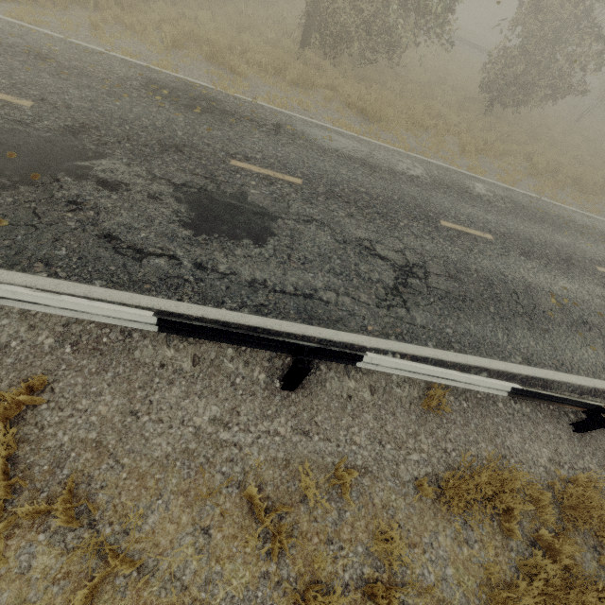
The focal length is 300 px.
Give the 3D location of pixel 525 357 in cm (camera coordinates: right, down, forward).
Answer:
(404, 100, 550)

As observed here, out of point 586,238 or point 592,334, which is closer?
point 592,334

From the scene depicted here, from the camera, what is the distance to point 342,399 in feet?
13.7

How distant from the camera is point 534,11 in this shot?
1282 centimetres

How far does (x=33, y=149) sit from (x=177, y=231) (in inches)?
105

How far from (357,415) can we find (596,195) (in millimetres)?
16135

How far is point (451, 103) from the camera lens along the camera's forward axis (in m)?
14.6

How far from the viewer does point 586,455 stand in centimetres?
484

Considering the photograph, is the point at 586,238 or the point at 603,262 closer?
the point at 603,262

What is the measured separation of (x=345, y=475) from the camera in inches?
134

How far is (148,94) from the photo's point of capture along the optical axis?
686 cm

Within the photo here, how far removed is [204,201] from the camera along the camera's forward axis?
530cm

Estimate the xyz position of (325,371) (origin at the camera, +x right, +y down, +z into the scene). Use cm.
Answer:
(33, 99, 431)

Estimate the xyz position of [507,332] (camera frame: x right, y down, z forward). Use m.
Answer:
(3.87, 0.56, 5.72)

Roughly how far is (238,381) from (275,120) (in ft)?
23.6

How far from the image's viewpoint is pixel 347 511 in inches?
134

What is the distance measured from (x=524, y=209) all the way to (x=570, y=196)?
484 cm

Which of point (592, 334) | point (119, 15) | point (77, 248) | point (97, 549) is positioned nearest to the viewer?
point (97, 549)

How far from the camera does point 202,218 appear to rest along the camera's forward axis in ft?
16.6

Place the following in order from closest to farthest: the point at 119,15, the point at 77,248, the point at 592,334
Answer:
the point at 77,248, the point at 592,334, the point at 119,15

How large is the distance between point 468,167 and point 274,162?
7478 mm

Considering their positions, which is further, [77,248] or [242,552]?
[77,248]

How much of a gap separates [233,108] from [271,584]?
9.22m
